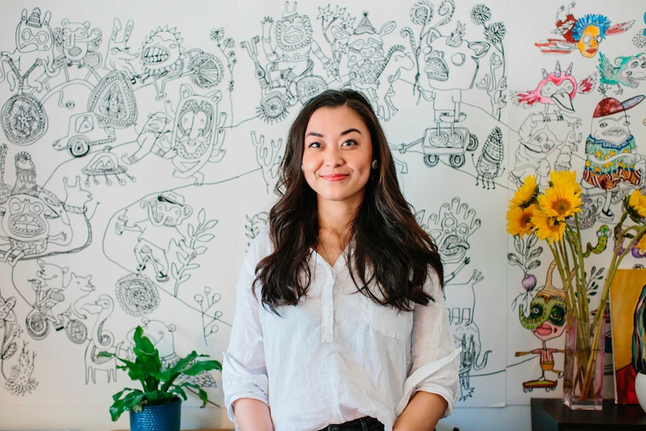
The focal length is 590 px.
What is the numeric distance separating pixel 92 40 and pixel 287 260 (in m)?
1.09

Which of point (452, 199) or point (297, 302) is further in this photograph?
point (452, 199)

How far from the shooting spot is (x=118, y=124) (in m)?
1.92

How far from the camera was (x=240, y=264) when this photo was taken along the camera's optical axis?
1912 millimetres

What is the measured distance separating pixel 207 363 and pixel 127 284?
0.39m

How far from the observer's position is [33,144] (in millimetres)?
1938

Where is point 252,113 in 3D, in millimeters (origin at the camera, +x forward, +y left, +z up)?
(1903, 226, 329)

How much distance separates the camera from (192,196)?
6.27 ft

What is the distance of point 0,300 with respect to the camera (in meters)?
1.95

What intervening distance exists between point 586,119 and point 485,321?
72 centimetres

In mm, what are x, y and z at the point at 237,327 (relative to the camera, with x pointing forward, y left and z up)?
(1450, 211, -275)

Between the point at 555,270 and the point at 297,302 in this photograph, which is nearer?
the point at 297,302

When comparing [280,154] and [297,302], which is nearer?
[297,302]

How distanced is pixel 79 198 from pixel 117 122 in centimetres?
28

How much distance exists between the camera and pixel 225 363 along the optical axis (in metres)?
1.44

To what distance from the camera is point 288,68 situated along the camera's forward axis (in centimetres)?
190

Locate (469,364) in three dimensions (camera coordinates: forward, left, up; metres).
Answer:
(1.89, -0.47, -0.48)

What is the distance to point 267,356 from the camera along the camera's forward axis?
1.41m

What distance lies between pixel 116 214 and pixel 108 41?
565 mm

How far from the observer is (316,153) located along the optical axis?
1.42 meters

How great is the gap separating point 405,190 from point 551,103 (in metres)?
0.55
